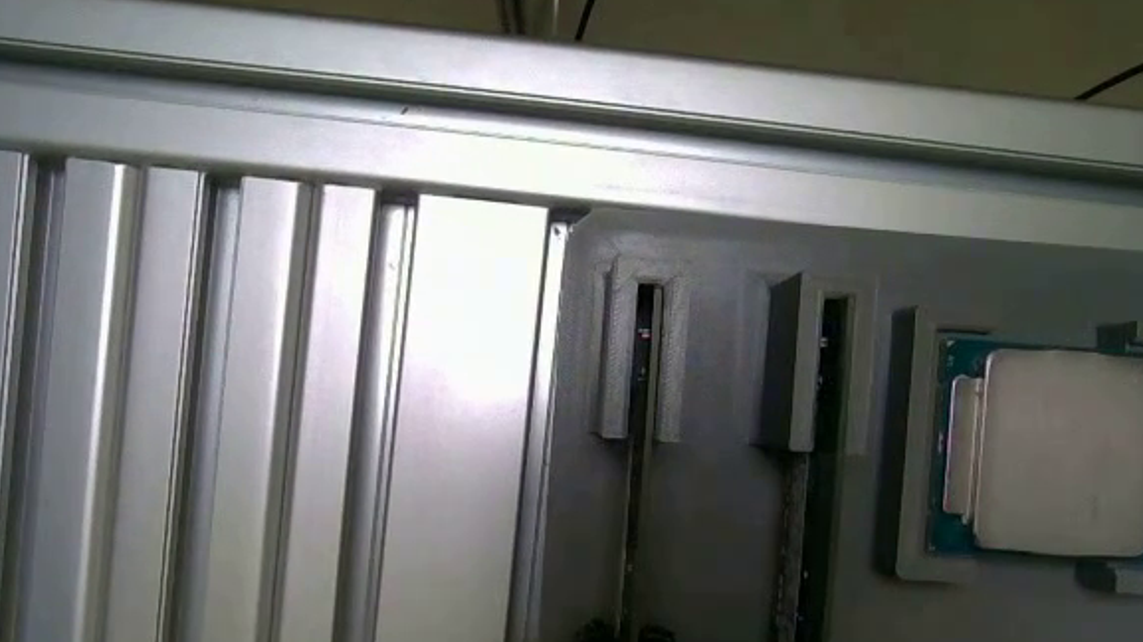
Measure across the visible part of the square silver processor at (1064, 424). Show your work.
Real size ≈ 4.1 cm
Edges: (1056, 553), (1069, 351)
Size in pixels = √((1069 − 1056)² + (553 − 351)²) = 202 px
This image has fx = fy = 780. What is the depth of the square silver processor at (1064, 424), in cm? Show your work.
Depth = focal length × real size / size in pixels = 780 × 4.1 / 202 = 15.8 cm
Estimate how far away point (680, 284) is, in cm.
14.6
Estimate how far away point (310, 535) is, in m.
0.179
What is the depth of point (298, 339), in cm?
18.0
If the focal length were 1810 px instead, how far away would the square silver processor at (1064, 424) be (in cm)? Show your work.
Depth = focal length × real size / size in pixels = 1810 × 4.1 / 202 = 36.7 cm
